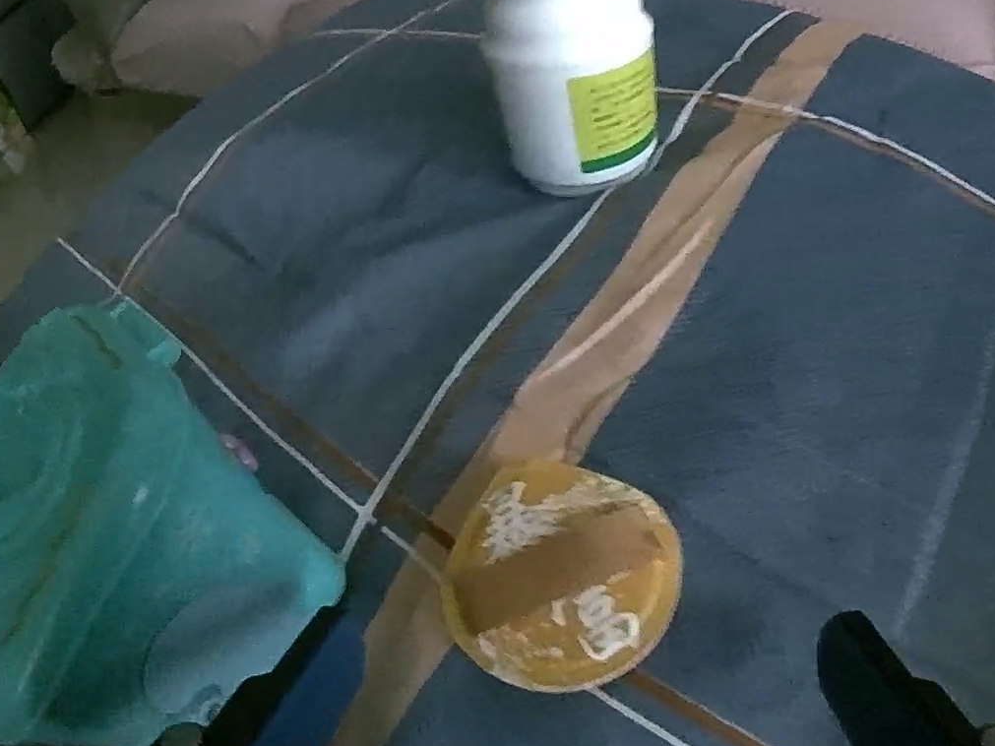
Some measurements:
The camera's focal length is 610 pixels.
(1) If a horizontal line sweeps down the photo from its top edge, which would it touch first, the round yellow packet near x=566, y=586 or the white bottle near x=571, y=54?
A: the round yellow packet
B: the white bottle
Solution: B
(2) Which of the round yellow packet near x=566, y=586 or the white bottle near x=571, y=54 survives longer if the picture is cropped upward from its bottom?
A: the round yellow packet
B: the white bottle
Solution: B
